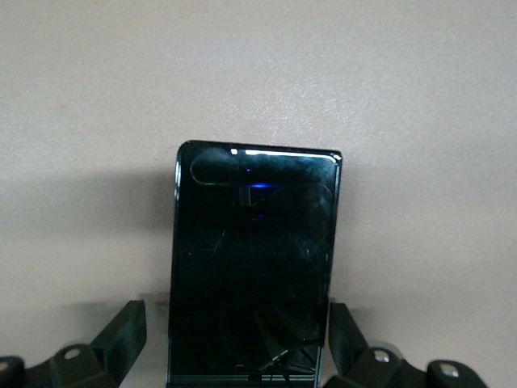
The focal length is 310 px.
Q1. Current distance from fingertips to the black phone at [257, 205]? Use meters.
A1. 0.067 m

